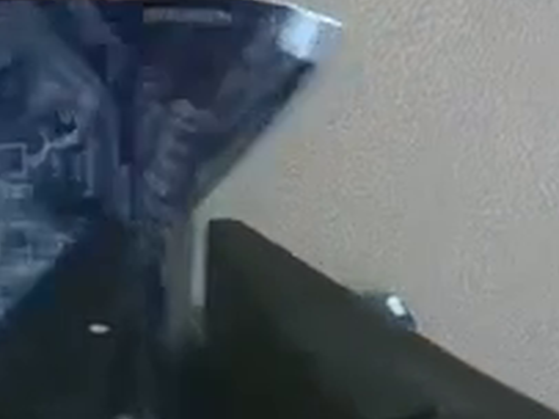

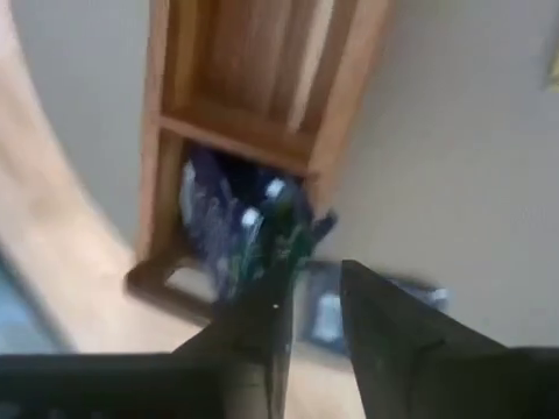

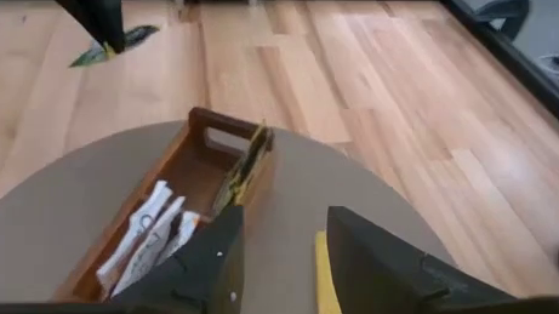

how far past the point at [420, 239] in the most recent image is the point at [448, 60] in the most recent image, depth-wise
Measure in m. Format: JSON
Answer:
{"estimate_m": 0.21}
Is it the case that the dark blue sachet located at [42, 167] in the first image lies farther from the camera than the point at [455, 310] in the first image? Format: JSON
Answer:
{"estimate": false}
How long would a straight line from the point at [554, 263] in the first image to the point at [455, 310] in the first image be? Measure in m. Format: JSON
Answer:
{"estimate_m": 0.03}
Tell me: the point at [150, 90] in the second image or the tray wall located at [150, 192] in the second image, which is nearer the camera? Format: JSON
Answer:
{"estimate": "point at [150, 90] in the second image"}
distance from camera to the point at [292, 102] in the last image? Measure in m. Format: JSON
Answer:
{"estimate_m": 0.43}
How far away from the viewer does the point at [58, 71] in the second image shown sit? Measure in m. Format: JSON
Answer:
{"estimate_m": 0.21}
